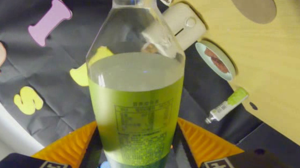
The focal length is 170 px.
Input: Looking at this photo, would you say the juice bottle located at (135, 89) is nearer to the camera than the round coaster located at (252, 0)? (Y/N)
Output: Y.
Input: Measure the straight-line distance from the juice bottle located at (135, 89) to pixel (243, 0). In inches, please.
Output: 13.2 inches.
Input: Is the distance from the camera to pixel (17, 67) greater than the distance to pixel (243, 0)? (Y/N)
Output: Y.
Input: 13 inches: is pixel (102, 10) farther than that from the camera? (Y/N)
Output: Y.
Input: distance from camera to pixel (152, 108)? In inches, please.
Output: 3.8 inches.
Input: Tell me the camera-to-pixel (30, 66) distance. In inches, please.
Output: 32.4 inches.
